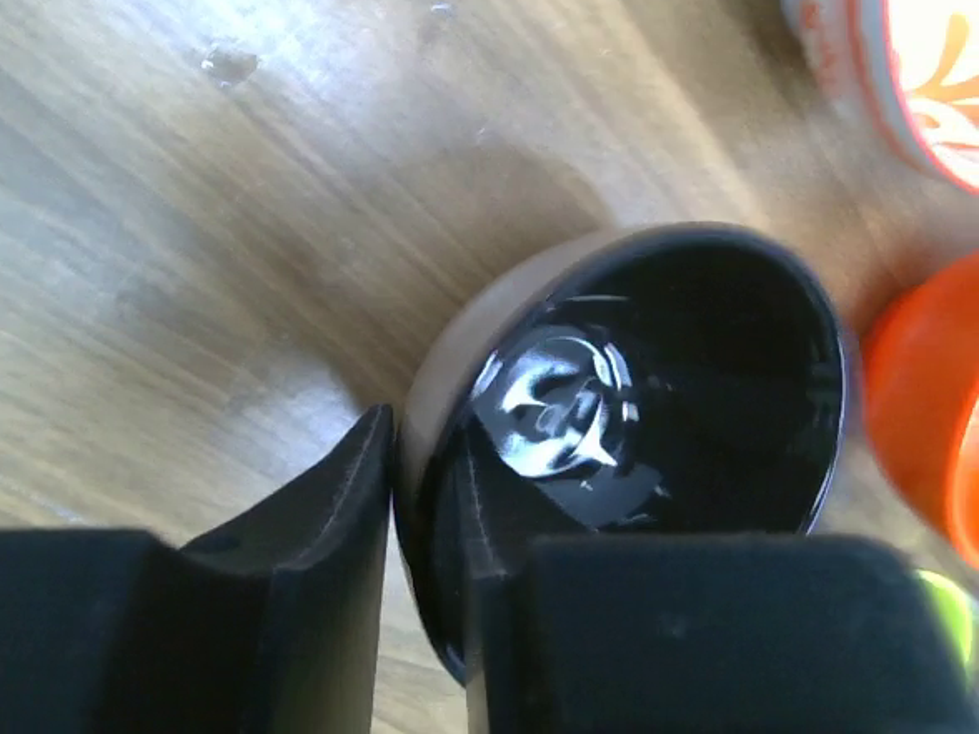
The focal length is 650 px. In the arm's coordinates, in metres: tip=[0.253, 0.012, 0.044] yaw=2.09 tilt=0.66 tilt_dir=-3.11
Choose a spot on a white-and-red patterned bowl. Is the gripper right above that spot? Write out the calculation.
White-and-red patterned bowl: pixel (881, 9)
Where the gripper would land: (389, 380)
Error right in the picture ≈ 0.084 m
Error up in the picture ≈ 0.086 m
Picture right, in the arm's axes = (cos(yaw), sin(yaw)) = (cos(2.09), sin(2.09)) = (-0.496, 0.868)
Picture up, in the arm's axes = (-sin(yaw), cos(yaw)) = (-0.868, -0.496)
Move = error right × picture right + error up × picture up = 0.084 × (-0.496, 0.868) + 0.086 × (-0.868, -0.496) = (-0.116, 0.030) m
New position = tip + move = (0.253, 0.012) + (-0.116, 0.030) = (0.137, 0.042) m
Distance to move = √((-0.116)² + 0.030²) = 0.120 m
Lined up (within 0.02 m)? 0.120 ≥ 0.02, so no
